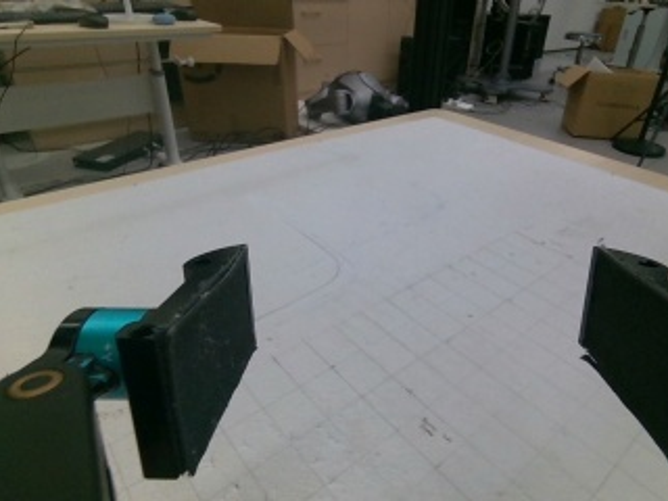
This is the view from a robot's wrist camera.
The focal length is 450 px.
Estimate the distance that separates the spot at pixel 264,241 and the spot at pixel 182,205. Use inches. 3.7 in
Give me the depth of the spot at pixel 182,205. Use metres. 0.387 m
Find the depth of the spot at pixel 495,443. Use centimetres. 19.1 cm
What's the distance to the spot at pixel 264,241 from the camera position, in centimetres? 33.7 cm
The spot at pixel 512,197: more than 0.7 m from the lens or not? No
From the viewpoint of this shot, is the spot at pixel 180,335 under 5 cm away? No
